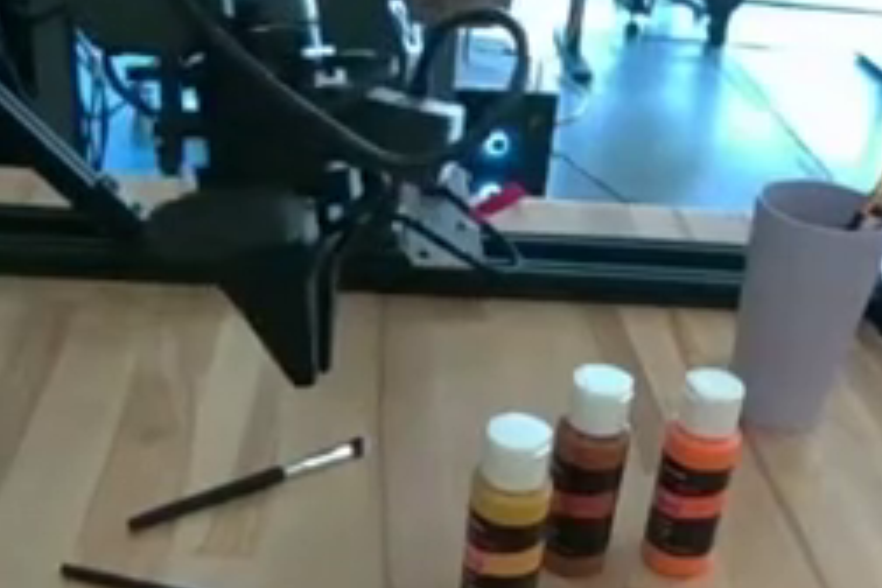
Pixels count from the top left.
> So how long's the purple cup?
14.3 centimeters
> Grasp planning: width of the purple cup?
6.5 centimeters
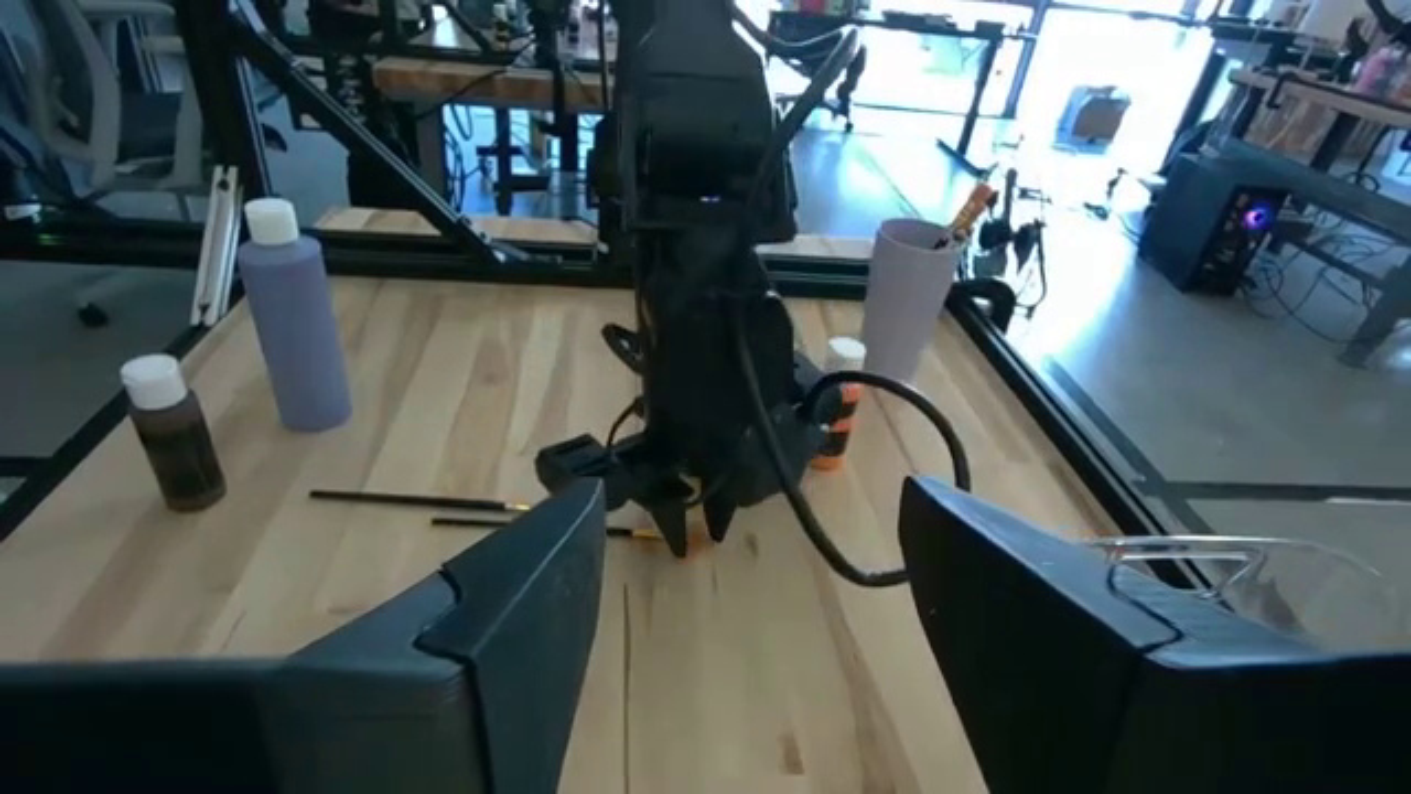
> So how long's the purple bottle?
16.6 centimeters
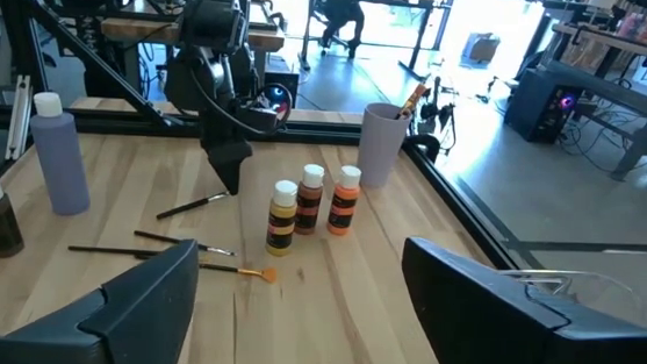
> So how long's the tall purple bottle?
16.5 centimeters
